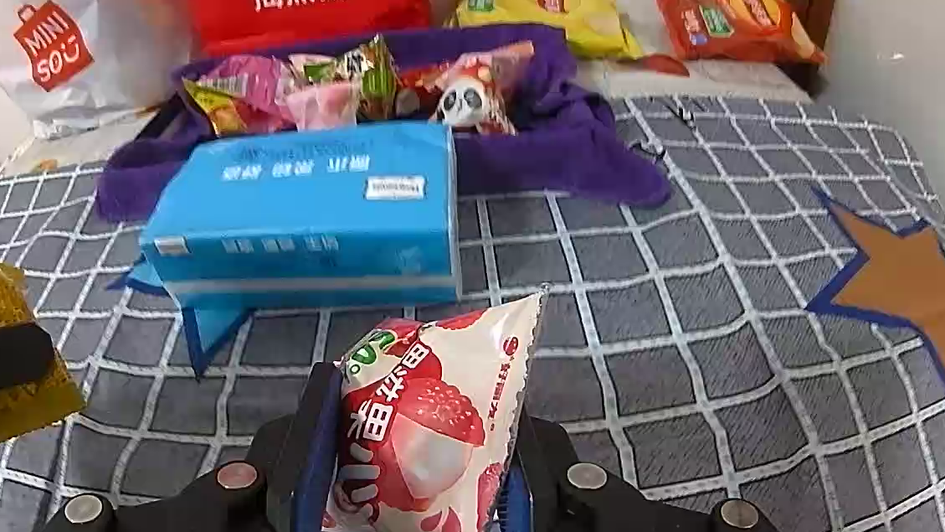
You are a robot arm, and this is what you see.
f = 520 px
> If this photo were mirrored left to right, would the blue tissue pack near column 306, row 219 end up on the left half?
[1] no [2] yes
[1]
> If only the right half of the picture were kept, would the blue tissue pack be cropped out?
[1] yes [2] no
[1]
